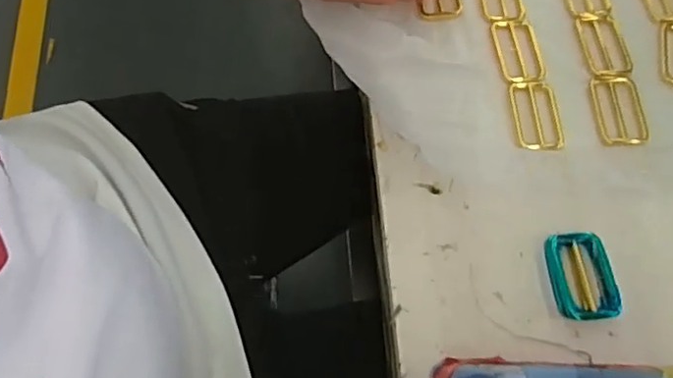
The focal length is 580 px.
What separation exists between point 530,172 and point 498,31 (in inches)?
4.33

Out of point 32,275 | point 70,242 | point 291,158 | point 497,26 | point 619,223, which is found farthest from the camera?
point 291,158

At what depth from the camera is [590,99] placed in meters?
0.406

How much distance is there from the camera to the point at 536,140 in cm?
39.1

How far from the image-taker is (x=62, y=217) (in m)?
0.290

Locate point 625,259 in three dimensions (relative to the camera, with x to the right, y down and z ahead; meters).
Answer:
(0.174, 0.041, 0.370)

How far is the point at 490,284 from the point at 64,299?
0.238m

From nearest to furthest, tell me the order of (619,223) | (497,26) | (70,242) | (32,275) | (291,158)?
(32,275) → (70,242) → (619,223) → (497,26) → (291,158)

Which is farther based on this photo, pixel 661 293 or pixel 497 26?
pixel 497 26

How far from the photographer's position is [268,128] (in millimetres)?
545

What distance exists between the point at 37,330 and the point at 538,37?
0.367m

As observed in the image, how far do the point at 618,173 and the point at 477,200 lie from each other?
0.091 meters

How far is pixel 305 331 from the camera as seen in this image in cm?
60.2

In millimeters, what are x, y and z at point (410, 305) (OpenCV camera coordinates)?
(44, 68, 361)

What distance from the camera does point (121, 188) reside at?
435 mm

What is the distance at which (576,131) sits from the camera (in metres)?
0.399

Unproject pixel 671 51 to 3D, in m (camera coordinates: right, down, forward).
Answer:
(0.236, -0.098, 0.417)

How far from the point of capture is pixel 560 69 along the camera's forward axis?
0.415m

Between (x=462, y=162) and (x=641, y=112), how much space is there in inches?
5.67

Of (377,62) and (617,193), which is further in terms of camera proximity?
(617,193)

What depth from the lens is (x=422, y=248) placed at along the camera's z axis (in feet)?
1.219

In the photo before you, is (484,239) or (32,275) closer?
(32,275)
